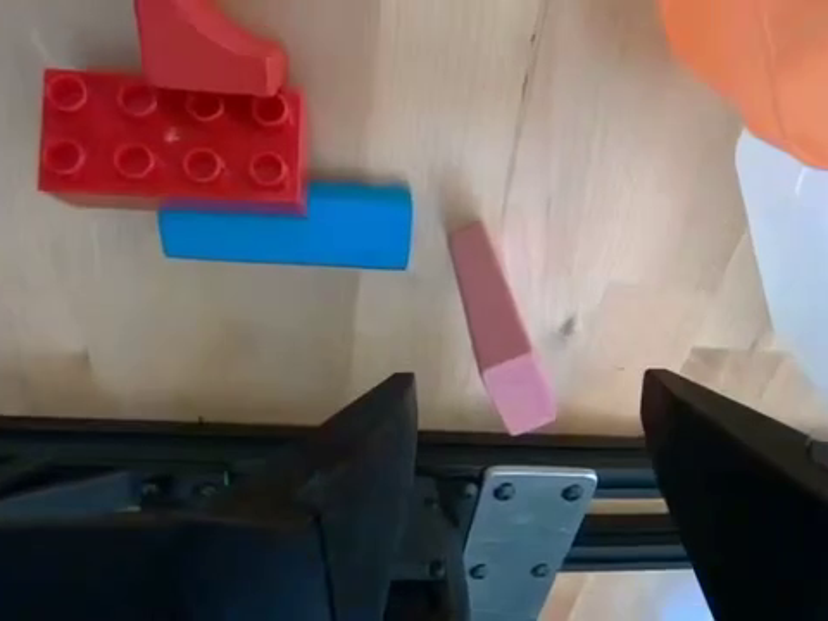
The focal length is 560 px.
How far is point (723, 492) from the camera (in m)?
0.078
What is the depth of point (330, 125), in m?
0.171
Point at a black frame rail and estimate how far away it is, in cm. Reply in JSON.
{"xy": [611, 539], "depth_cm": 27.9}
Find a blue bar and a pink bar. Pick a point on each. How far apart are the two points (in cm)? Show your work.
Blue bar: pixel (288, 225), depth ≈ 17.1 cm
Pink bar: pixel (499, 328), depth ≈ 14.2 cm
Offset in the image plane ≈ 7.0 cm
Depth offset = 17.1 − 14.2 = 2.9 cm
Distance = √(offset in the image plane² + depth offset²) = √(7.0² + 2.9²) = 7.6 cm
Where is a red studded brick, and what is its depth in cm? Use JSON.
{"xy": [175, 140], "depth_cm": 14.3}
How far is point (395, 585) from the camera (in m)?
0.187
